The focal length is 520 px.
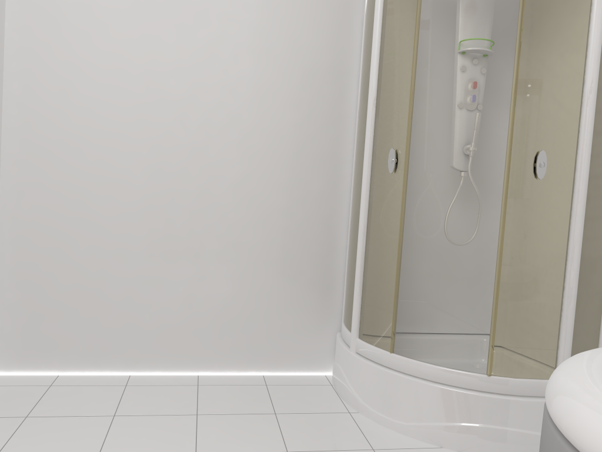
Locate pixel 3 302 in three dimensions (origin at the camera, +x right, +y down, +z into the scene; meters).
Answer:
(-1.41, 0.36, 2.47)

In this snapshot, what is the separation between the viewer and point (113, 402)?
7.43 feet

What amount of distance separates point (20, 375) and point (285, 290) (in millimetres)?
1342

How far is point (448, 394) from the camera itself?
2037 millimetres

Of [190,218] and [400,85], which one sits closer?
[400,85]

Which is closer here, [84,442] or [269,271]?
[84,442]

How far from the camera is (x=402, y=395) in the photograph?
7.04 feet

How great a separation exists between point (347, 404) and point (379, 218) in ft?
2.87

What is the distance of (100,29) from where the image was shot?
97.0 inches

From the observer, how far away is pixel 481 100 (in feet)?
8.59

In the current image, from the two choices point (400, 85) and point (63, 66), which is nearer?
point (400, 85)

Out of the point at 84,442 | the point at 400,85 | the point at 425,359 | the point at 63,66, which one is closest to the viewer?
the point at 84,442

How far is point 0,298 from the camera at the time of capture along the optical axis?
8.10ft

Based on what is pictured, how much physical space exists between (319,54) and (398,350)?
62.8 inches

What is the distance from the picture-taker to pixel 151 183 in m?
2.56

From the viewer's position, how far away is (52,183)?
247 cm

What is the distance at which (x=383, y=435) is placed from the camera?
6.94 ft

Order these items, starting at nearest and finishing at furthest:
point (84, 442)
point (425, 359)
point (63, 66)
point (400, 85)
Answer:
1. point (84, 442)
2. point (400, 85)
3. point (63, 66)
4. point (425, 359)

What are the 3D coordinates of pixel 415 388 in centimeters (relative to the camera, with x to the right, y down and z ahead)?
(46, 66, 211)

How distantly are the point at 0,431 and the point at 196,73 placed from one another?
68.5 inches

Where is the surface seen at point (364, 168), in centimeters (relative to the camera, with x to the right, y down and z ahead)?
(29, -26, 238)

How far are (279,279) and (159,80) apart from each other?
45.3 inches

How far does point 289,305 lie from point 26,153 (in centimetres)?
147
